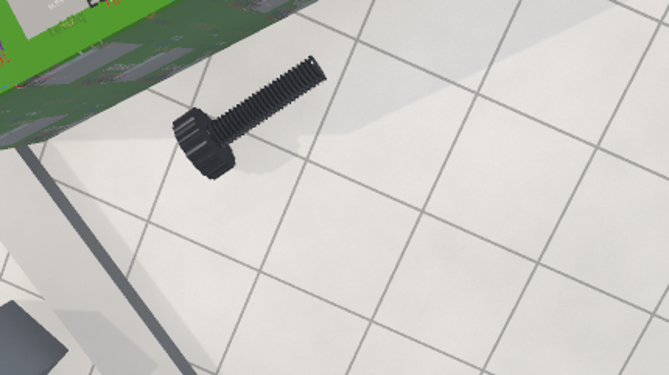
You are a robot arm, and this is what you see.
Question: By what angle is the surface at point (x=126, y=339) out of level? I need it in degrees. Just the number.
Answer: 0

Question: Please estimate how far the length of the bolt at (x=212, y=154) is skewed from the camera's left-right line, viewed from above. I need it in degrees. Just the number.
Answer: 33

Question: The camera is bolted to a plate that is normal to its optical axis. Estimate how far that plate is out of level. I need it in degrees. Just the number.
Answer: 11

